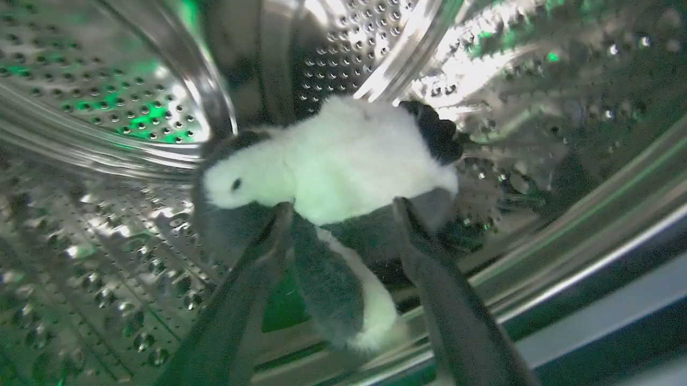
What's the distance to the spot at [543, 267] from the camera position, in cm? approx. 10 cm
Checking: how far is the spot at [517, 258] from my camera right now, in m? approx. 0.11 m
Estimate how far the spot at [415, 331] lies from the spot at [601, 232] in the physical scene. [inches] approx. 3 in
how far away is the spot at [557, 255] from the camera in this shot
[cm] approx. 10 cm
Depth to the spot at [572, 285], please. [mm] approx. 91 mm
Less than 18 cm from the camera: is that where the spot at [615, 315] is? yes
